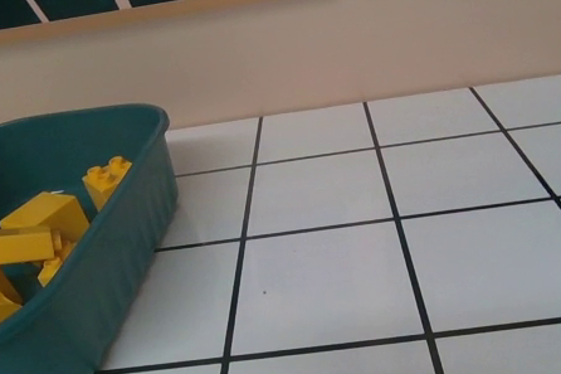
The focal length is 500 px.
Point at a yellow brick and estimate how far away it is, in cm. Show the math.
Pixel: (11, 246)
Edge pixels: (12, 229), (14, 262)
Size in pixels = √((14 - 12)² + (262 - 229)²) = 33 px
Actual size ≈ 1.8 cm
Depth = focal length · actual size / size in pixels = 500 · 1.8 / 33 = 27.3 cm
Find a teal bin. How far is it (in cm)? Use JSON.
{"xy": [20, 372], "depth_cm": 20.0}
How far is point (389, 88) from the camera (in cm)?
46.5
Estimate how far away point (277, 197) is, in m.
0.358
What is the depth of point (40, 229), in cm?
29.2
